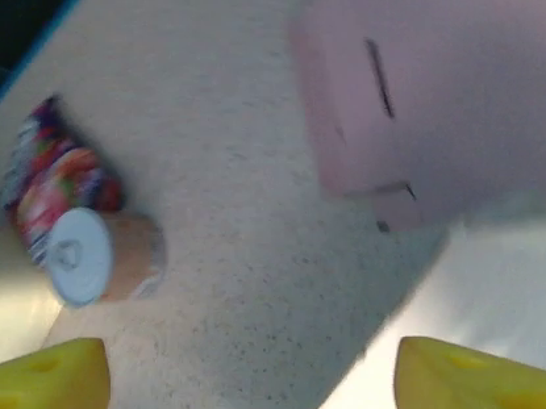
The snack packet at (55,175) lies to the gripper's left.
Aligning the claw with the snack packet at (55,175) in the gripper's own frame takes 6.7 in left and 5.2 in down.
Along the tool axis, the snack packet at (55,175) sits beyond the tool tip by 13.5 in.
